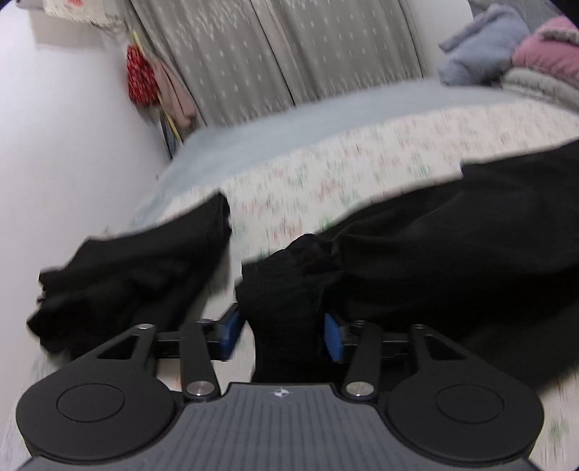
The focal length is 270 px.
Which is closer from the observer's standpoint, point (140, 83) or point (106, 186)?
point (106, 186)

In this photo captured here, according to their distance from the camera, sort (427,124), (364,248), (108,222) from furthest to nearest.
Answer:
(108,222) > (427,124) > (364,248)

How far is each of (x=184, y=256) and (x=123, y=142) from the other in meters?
1.43

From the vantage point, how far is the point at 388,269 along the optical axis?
158mm

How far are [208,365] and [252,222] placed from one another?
0.33m

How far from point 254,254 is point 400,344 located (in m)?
0.25

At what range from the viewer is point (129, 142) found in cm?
132.1

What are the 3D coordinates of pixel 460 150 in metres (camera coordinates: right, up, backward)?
(0.292, 0.168, -0.365)

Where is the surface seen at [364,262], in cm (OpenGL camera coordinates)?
(5.0, -0.7, -16.5)

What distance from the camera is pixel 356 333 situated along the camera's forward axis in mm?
102

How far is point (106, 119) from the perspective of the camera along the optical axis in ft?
3.74

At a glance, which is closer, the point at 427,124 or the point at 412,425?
the point at 412,425

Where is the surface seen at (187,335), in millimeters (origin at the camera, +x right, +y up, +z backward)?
(-35, -30, -92)

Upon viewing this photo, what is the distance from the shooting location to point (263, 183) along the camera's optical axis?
0.48 meters

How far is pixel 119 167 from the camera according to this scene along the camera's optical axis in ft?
4.03

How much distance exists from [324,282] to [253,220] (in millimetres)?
258

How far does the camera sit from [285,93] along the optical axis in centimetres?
193.2

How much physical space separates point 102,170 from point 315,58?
5.544 ft

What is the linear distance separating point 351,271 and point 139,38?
2.33 meters

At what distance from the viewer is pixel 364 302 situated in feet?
0.52

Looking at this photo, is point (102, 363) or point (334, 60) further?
point (334, 60)

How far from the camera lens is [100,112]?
1.09m

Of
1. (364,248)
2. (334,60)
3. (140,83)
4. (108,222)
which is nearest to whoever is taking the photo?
(364,248)
